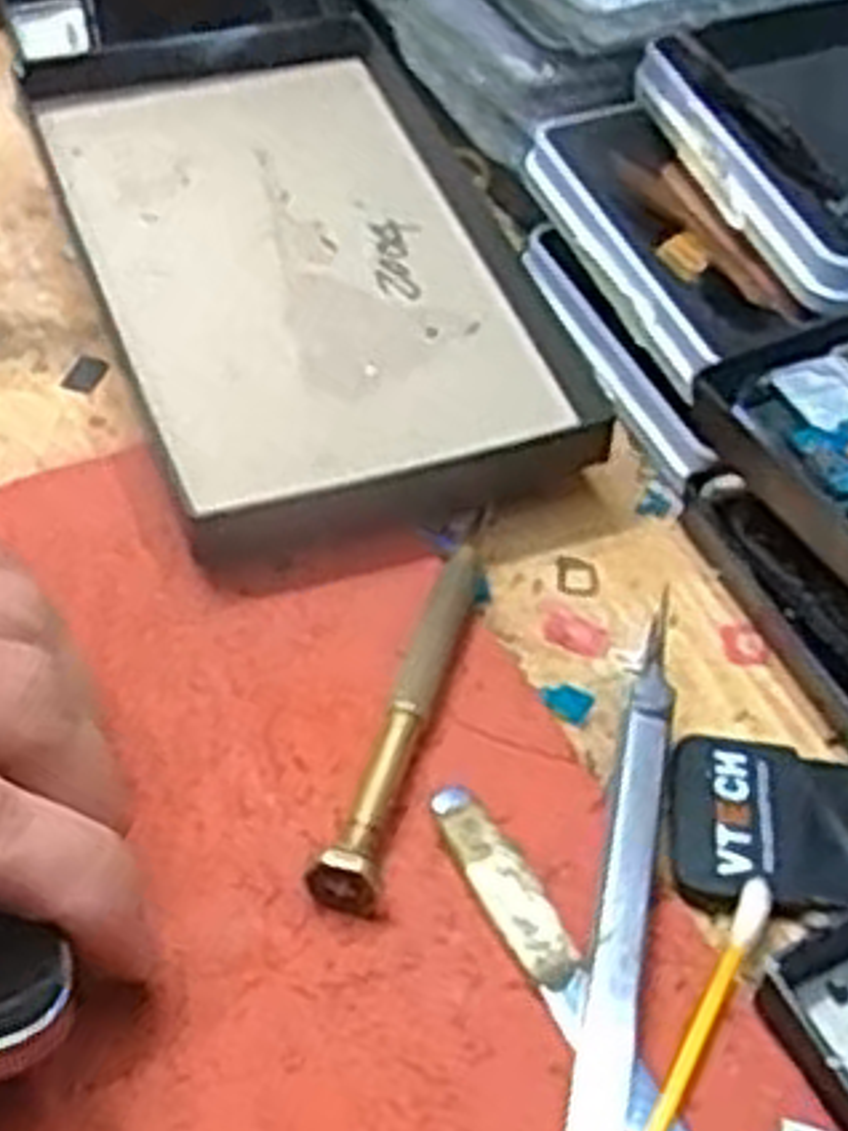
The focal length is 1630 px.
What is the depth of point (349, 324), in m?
0.400
